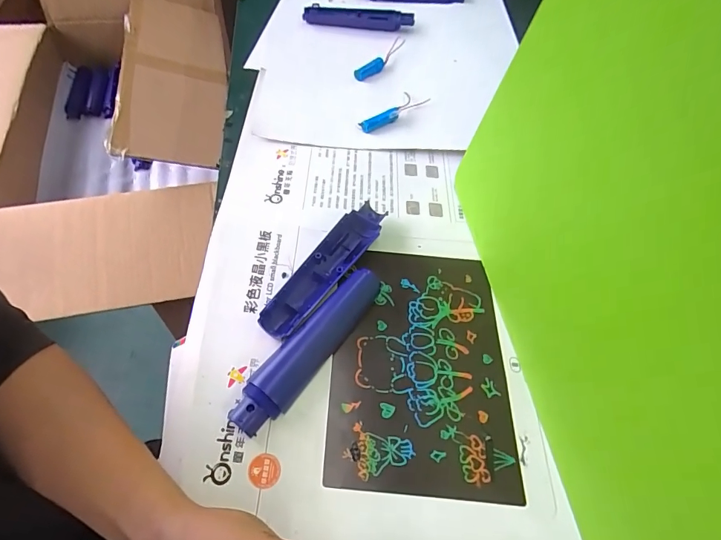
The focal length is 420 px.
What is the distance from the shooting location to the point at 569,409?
0.629 metres

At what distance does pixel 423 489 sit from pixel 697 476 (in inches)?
19.03

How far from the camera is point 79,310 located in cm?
51.2

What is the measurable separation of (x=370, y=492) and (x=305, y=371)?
3.88 inches

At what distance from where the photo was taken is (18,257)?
1.675 ft

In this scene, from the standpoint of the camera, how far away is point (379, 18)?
597 millimetres

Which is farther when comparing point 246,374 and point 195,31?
point 195,31

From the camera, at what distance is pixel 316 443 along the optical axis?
1.032 feet

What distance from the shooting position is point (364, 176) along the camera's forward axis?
1.537ft

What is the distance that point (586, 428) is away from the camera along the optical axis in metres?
0.625

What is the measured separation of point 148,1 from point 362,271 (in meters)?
0.752

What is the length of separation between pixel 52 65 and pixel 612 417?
1126mm

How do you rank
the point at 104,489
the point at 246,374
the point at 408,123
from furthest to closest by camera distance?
the point at 408,123
the point at 246,374
the point at 104,489

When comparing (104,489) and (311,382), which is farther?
(311,382)

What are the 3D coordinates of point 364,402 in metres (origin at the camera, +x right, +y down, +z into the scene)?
(0.002, 0.106, 0.337)

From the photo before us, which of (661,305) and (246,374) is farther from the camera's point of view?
(661,305)

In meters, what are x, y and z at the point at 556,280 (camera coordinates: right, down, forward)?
(0.253, 0.014, 0.572)

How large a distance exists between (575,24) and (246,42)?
0.517 meters

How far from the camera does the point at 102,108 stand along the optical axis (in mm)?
761

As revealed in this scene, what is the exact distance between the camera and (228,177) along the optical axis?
442 mm

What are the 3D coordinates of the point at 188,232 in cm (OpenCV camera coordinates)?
(-24.1, -5.2, 57.0)

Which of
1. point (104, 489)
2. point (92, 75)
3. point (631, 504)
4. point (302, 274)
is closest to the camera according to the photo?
point (104, 489)

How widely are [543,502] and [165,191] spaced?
1.865 feet
